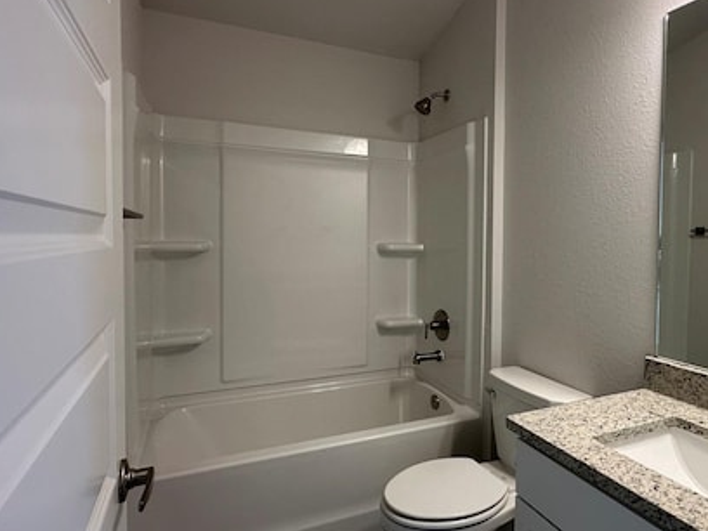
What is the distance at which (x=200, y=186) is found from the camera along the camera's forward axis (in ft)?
7.84

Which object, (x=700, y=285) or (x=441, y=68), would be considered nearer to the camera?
(x=700, y=285)

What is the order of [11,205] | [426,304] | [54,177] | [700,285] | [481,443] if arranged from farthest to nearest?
[426,304], [481,443], [700,285], [54,177], [11,205]

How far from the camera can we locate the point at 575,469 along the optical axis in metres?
0.94

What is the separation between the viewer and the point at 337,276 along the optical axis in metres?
2.66

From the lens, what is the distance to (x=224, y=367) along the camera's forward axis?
2473 mm

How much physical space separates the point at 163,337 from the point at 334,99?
1530 millimetres

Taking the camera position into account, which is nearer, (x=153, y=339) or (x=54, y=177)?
(x=54, y=177)

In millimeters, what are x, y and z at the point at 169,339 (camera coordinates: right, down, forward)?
(-854, 345, 2325)

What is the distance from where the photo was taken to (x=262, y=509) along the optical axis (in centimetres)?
184

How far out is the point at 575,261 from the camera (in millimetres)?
1616

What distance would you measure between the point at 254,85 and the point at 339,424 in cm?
190

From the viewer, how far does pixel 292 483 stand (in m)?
1.86

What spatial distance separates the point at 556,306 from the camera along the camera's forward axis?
5.64ft

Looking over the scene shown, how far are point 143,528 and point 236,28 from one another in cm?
224

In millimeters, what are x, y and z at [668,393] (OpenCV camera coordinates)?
(933, 376, 1264)

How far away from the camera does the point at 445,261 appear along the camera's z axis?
2.43m

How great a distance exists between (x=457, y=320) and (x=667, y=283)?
1.09 metres

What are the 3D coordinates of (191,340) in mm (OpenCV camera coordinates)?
(-757, 358, 2340)

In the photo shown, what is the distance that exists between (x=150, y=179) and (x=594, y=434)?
204 cm

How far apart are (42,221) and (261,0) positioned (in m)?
2.17

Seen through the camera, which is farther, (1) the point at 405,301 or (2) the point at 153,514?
(1) the point at 405,301

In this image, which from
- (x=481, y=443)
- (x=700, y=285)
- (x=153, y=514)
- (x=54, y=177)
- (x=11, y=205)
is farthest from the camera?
(x=481, y=443)
